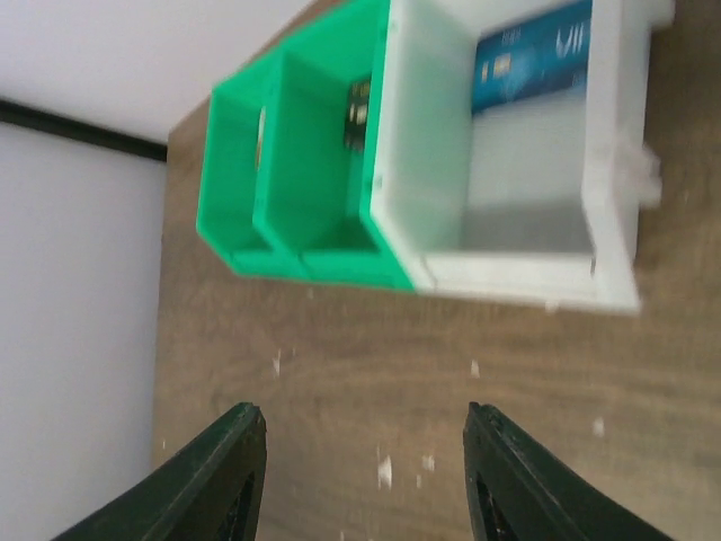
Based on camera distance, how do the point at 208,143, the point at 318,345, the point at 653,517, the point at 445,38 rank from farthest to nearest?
the point at 208,143 > the point at 318,345 > the point at 445,38 > the point at 653,517

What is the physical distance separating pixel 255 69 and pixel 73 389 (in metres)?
0.573

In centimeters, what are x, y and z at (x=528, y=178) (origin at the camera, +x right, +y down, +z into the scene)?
(10.1, -5.4, 25.9)

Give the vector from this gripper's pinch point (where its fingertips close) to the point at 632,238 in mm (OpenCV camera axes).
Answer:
(126, -49, 108)

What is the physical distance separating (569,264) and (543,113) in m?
0.108

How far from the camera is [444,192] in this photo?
0.275 meters

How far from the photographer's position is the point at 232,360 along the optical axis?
0.509 meters

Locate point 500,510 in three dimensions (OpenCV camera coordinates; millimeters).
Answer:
(25, 43, 78)

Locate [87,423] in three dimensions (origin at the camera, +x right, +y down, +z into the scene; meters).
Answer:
(-0.415, 0.234, 0.667)

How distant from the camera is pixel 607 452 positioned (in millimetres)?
218

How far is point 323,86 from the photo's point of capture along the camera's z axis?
35.3 cm

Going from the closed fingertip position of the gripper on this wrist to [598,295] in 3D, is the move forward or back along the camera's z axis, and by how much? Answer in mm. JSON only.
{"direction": "forward", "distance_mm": 93}

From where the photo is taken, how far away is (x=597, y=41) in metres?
0.164

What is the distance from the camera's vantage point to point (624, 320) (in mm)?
218

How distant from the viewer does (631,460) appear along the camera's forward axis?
0.689 ft

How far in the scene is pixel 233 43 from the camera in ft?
1.719

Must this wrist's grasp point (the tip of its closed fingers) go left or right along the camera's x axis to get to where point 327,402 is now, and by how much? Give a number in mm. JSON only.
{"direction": "left", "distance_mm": 28}

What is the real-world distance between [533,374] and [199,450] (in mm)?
221

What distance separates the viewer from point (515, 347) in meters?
0.259

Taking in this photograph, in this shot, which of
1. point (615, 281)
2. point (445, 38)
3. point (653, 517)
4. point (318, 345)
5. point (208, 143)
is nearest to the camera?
point (615, 281)

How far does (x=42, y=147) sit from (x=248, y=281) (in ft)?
1.489

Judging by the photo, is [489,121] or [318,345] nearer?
[489,121]

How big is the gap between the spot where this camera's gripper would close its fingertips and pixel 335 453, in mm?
295

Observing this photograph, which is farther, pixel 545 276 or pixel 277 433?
pixel 277 433

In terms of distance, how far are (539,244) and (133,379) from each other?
2.273 ft

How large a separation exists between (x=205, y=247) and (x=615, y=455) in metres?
0.517

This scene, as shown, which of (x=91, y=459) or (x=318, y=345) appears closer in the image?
(x=318, y=345)
